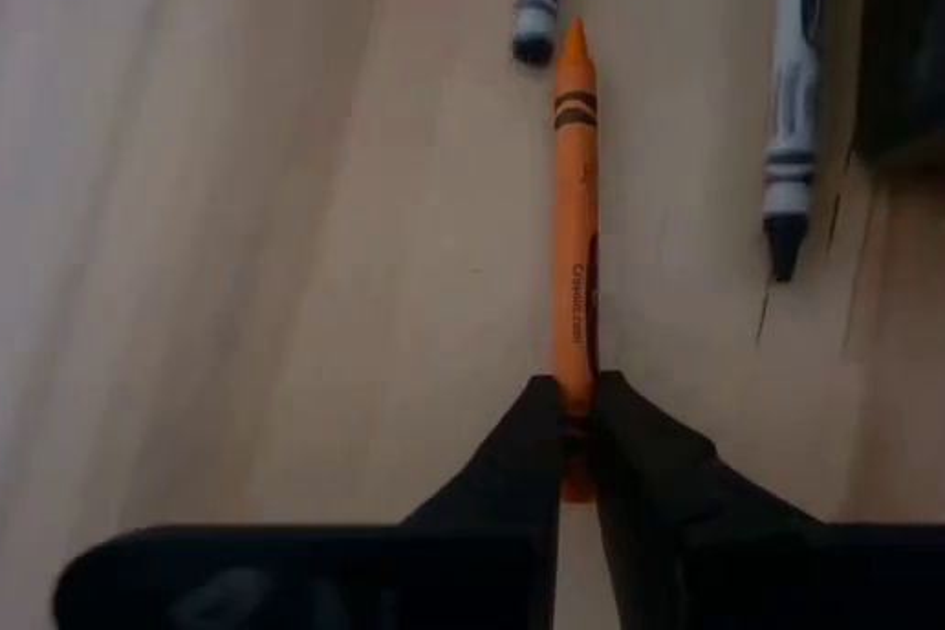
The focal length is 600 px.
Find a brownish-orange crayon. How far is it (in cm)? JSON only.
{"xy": [574, 238], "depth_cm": 10.8}
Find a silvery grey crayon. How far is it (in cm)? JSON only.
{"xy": [790, 165], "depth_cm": 11.2}
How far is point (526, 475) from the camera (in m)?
0.068
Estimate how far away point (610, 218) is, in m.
0.119
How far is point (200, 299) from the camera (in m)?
0.123
